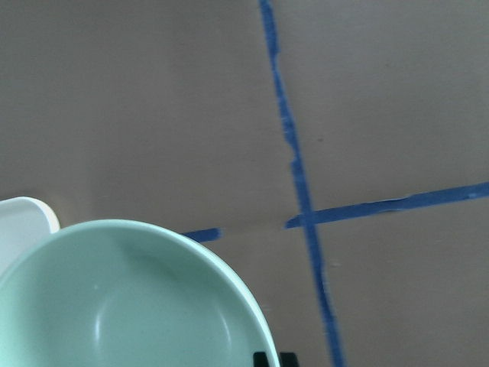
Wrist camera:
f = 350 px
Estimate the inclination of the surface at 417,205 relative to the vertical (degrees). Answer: Roughly 90°
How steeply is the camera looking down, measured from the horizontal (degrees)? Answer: Roughly 76°
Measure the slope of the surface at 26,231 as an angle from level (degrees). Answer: Roughly 0°
